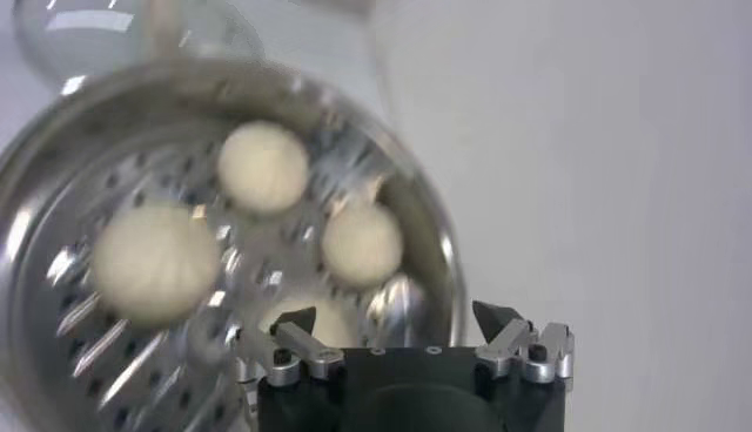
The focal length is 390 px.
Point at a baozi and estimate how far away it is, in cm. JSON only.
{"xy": [156, 261], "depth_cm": 22.8}
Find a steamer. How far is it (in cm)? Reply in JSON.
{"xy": [71, 353], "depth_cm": 22.1}
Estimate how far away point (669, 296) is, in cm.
37.2
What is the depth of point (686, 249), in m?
0.36
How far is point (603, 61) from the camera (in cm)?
43.4
